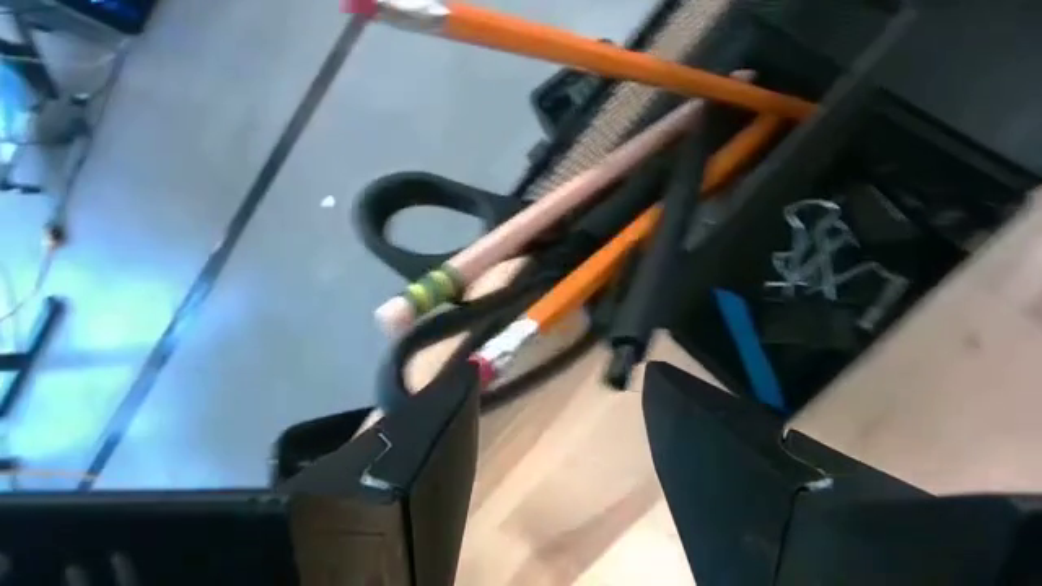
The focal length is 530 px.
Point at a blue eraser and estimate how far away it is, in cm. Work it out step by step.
Location: (741, 332)
Opposite edges: (726, 290), (774, 407)
Apparent size = √((774 - 726)² + (407 - 290)²) = 126 px
Real size ≈ 5.2 cm
Depth = focal length · real size / apparent size = 530 · 5.2 / 126 = 21.9 cm
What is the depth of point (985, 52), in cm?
18.3
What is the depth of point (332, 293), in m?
1.493
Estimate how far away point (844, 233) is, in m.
0.190
